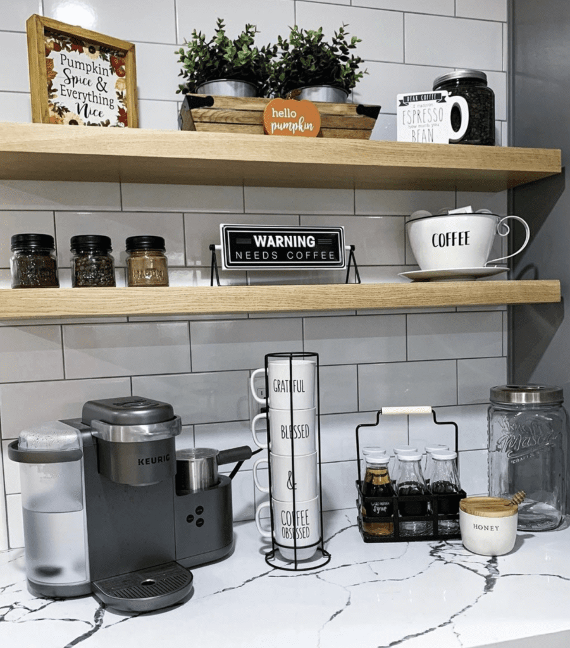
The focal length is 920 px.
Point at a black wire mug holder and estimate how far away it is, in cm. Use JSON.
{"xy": [319, 542], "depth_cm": 164.6}
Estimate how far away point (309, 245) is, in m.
1.67
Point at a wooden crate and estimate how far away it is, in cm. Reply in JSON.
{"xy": [254, 117], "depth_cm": 160.8}
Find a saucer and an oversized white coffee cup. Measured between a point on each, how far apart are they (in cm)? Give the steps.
Saucer: pixel (452, 274), depth ≈ 169.0 cm
Oversized white coffee cup: pixel (458, 240), depth ≈ 168.3 cm
Offset in the image plane ≈ 6.3 cm
Depth offset = 169.0 − 168.3 = 0.7 cm
Total distance = √(offset in the image plane² + depth offset²) = √(6.3² + 0.7²) = 6.3 cm
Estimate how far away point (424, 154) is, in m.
1.66
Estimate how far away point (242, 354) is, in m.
1.81
